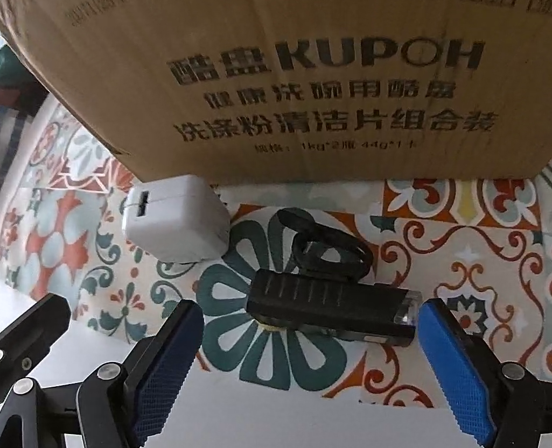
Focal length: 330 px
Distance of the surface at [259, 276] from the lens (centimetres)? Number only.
13.9
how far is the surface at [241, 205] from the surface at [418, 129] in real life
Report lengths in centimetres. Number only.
10.5
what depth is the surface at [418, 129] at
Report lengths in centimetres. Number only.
12.2
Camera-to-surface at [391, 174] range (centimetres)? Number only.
16.0
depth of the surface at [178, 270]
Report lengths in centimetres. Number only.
18.3
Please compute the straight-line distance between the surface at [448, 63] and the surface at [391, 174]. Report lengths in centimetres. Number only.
7.8
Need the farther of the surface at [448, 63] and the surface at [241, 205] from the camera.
surface at [241, 205]
